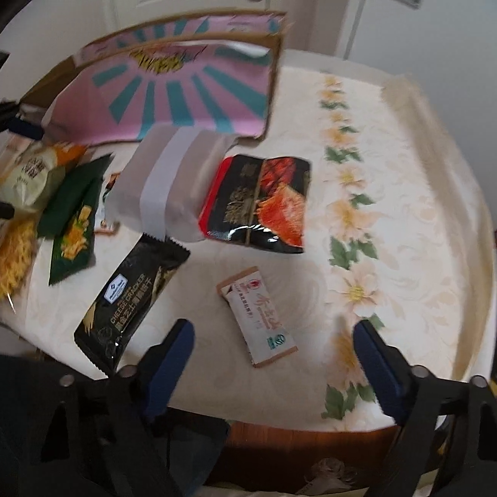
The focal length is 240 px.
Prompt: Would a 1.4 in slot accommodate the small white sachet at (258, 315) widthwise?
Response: Yes.

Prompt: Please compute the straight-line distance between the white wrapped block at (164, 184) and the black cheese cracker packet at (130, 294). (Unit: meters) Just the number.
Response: 0.071

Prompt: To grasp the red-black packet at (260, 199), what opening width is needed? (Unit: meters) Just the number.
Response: 0.067

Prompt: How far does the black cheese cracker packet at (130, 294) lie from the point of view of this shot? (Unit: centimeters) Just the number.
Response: 12.3

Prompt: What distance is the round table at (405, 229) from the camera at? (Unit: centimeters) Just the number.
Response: 16.9

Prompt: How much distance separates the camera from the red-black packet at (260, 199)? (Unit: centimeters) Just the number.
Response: 14.9

